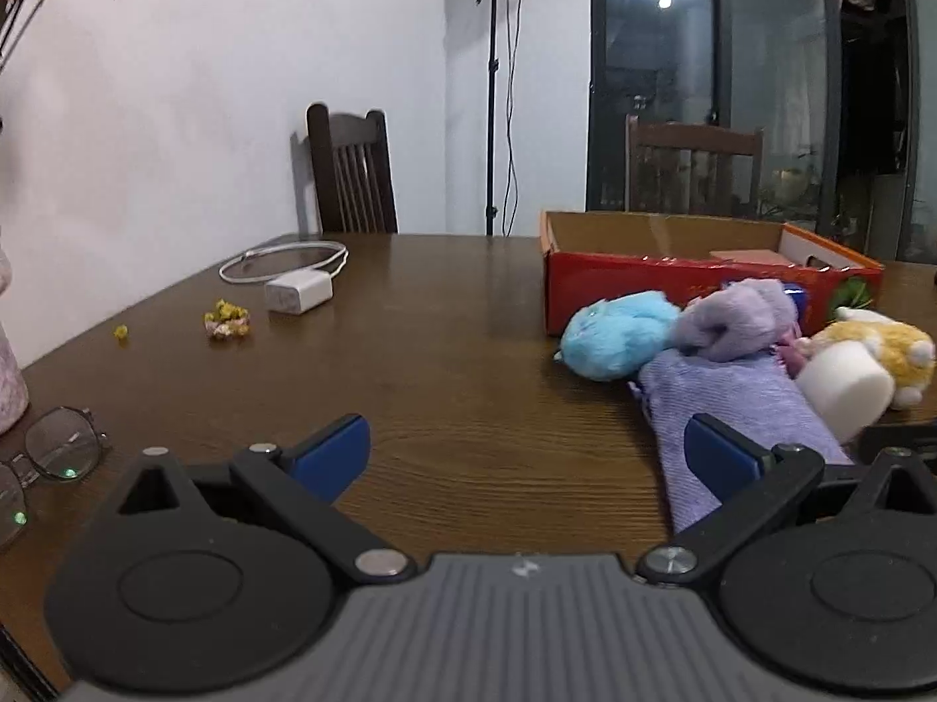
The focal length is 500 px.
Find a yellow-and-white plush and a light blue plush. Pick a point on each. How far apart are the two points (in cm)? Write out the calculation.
Yellow-and-white plush: pixel (882, 349), depth: about 26.8 cm
Light blue plush: pixel (617, 339), depth: about 31.5 cm
Gap across the image: about 18.0 cm
Depth gap = 31.5 - 26.8 = 4.7 cm
Distance = sqrt(gap across the image^2 + depth gap^2) = sqrt(18.0^2 + 4.7^2) = 18.6 cm
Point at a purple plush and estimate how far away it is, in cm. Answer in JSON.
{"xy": [737, 329], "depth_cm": 26.3}
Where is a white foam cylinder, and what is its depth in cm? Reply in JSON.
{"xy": [846, 392], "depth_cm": 22.5}
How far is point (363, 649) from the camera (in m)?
0.043
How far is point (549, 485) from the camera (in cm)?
23.4
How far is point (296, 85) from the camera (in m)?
0.803
